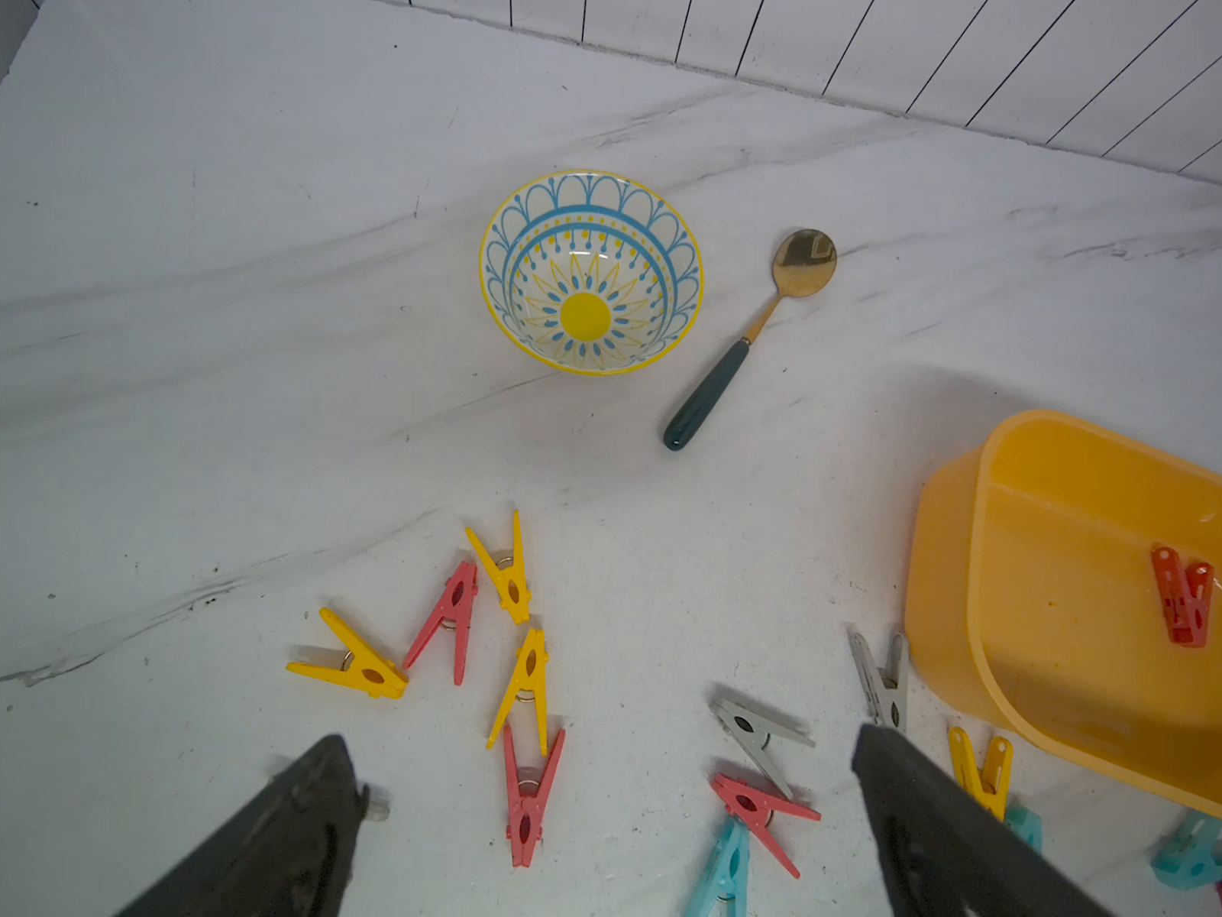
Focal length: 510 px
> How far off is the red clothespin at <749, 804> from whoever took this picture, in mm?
The red clothespin at <749, 804> sits about 259 mm away.
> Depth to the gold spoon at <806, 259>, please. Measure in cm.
Around 33.4 cm.
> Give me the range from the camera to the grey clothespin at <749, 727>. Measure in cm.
Estimated at 26.9 cm.
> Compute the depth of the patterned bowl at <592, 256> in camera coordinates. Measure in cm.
I'd say 32.1 cm.
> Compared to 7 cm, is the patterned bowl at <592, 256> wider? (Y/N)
Y
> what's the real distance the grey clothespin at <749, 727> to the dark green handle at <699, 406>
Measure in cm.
Estimated: 16.7 cm.
